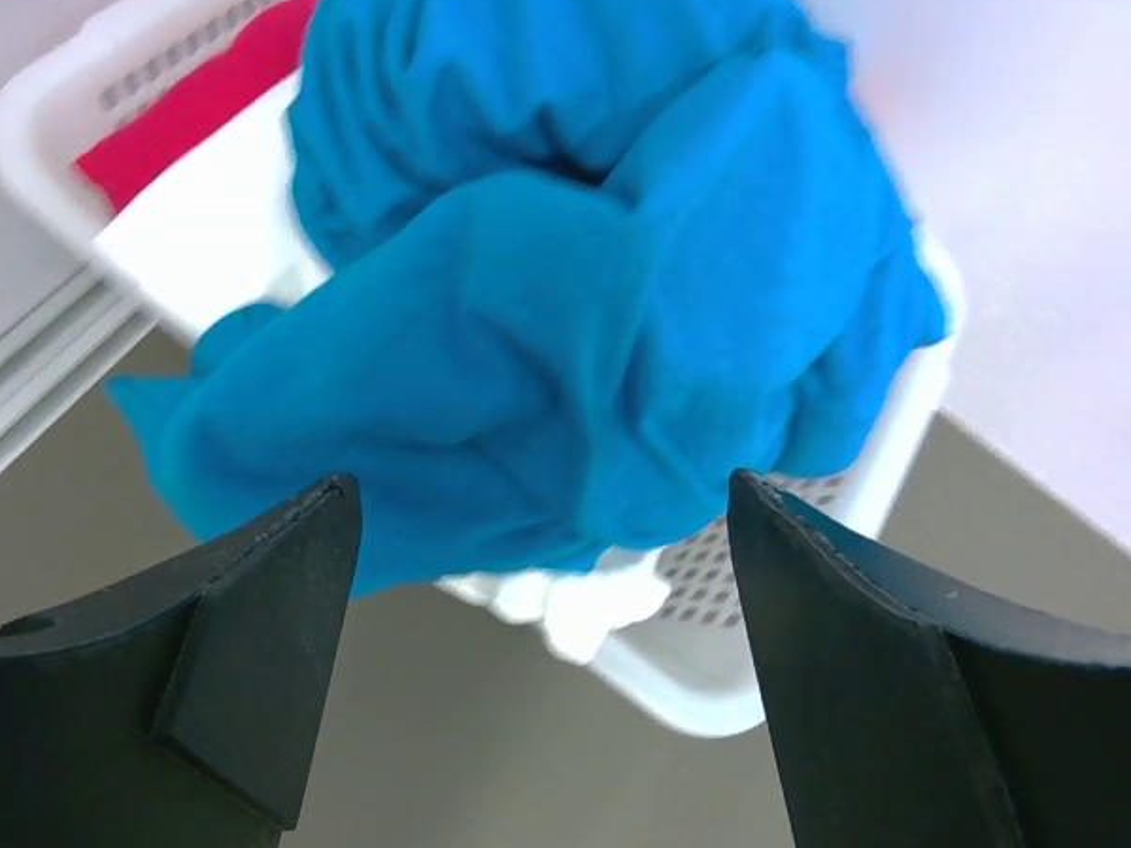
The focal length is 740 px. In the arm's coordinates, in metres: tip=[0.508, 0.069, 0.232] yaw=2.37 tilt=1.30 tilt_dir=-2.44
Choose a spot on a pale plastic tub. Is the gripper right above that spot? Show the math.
Pale plastic tub: pixel (684, 667)
Going straight down, the gripper lands at: (480, 542)
Error right in the image ≈ 0.095 m
Error up in the image ≈ -0.025 m
Image right, in the arm's axes = (cos(yaw), sin(yaw)) = (cos(2.37), sin(2.37)) = (-0.717, 0.697)
Image up, in the arm's axes = (-sin(yaw), cos(yaw)) = (-0.697, -0.717)
Move = error right · image right + error up · image up = 0.095 · (-0.717, 0.697) + (-0.025) · (-0.697, -0.717) = (-0.051, 0.084) m
Goal = tip + move = (0.508, 0.069) + (-0.051, 0.084) = (0.457, 0.153) m
Distance to move = √((-0.051)² + 0.084²) = 0.098 m
Lined up (within 0.02 m)? 0.098 ≥ 0.02, so no
